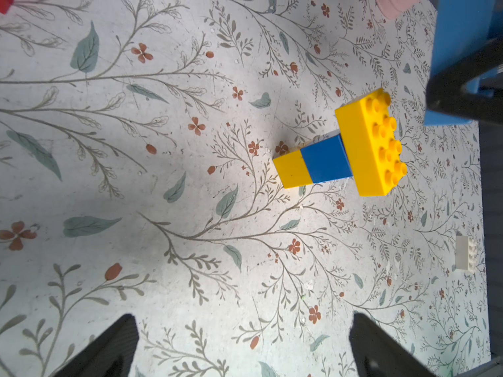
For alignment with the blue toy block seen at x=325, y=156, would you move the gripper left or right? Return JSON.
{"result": "right"}
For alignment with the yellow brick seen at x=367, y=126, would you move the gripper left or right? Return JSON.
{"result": "right"}
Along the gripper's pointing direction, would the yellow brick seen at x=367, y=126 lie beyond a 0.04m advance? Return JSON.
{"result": true}
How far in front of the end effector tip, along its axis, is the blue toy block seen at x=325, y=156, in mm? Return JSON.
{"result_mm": 103}
